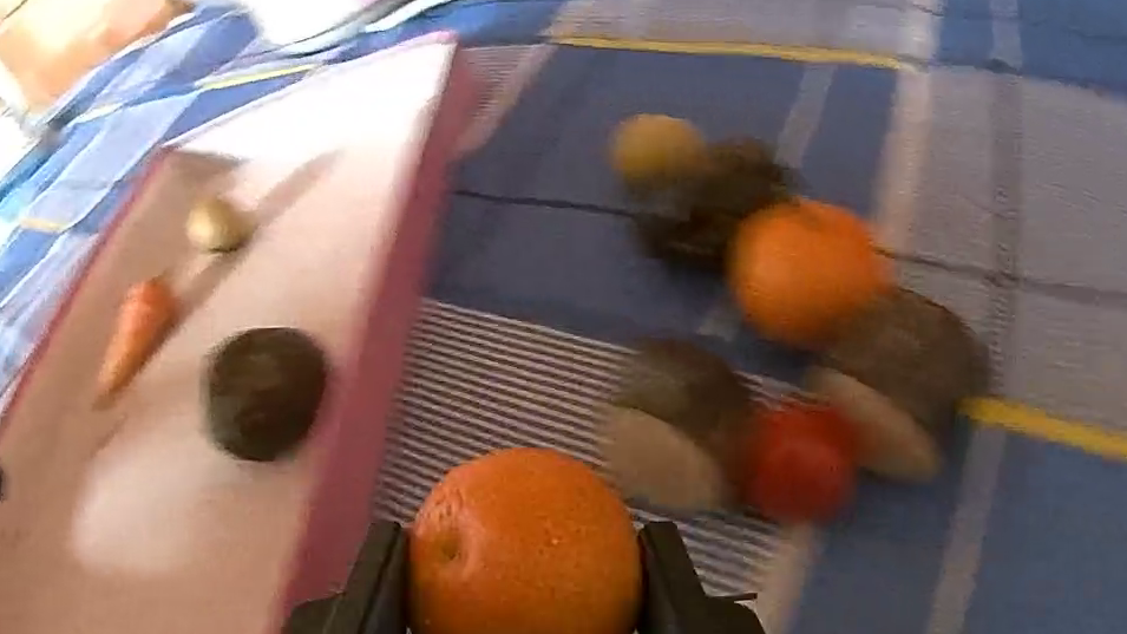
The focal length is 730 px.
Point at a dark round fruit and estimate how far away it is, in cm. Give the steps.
Location: (263, 393)
Opposite edges: (266, 328), (266, 461)
Apparent size = 461 − 328 = 133 px
True size ≈ 4.0 cm
Depth = focal length × true size / apparent size = 730 × 4.0 / 133 = 22.0 cm
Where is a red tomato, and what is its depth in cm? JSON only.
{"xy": [801, 451], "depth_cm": 14.0}
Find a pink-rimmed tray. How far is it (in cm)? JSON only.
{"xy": [138, 557], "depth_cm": 20.7}
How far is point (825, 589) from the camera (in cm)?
13.8
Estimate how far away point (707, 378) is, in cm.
14.9
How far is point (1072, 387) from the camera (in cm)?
14.3
